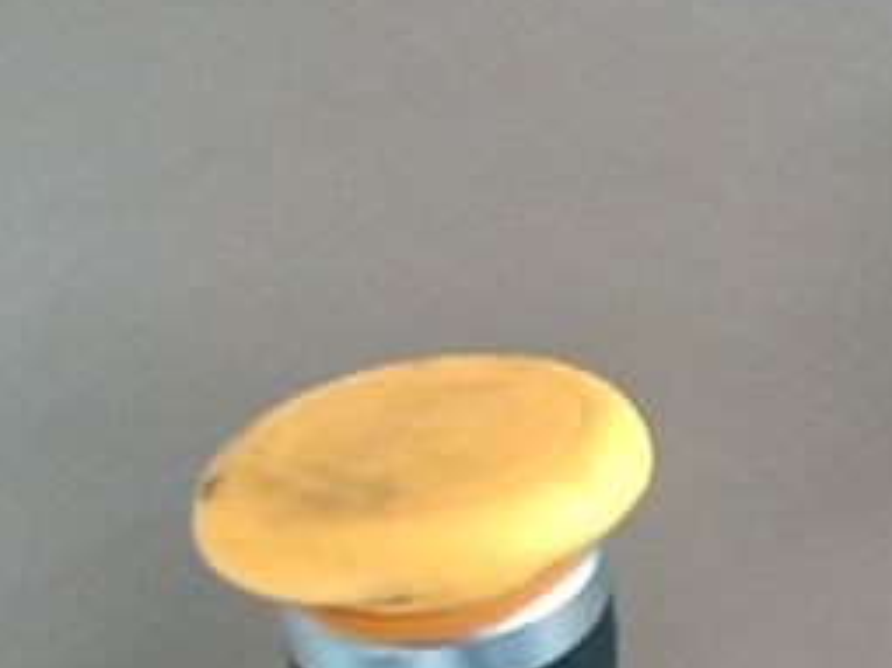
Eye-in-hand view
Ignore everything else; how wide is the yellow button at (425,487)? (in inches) 1.5 inches
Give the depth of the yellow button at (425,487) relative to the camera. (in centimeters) 10.7 centimeters
